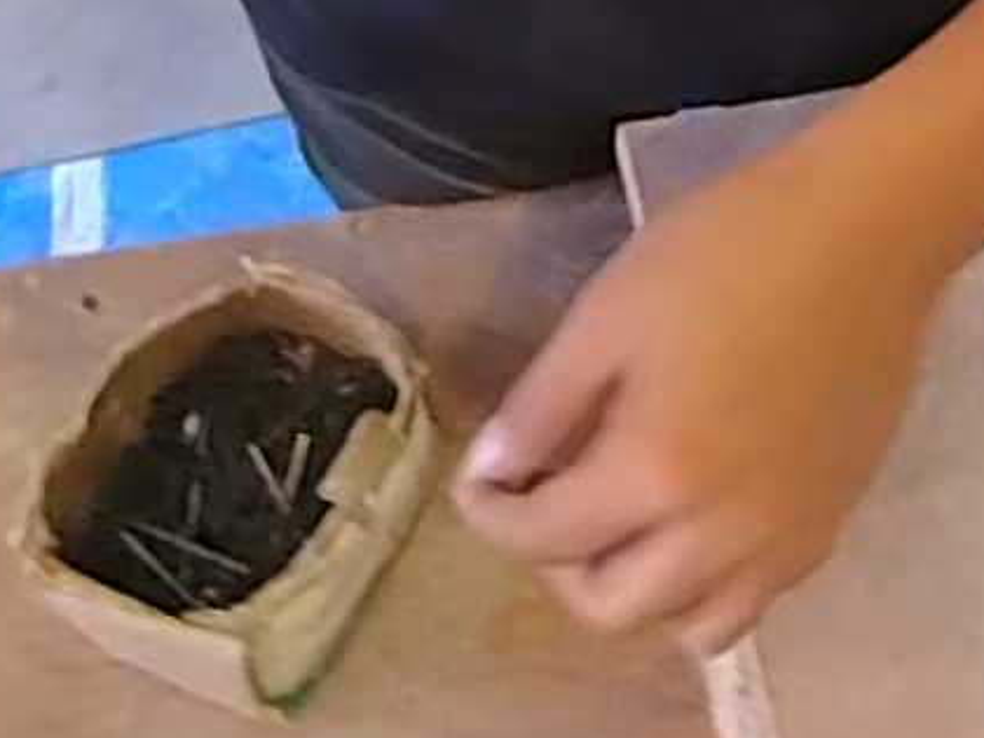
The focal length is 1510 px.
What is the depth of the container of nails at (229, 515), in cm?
55.7
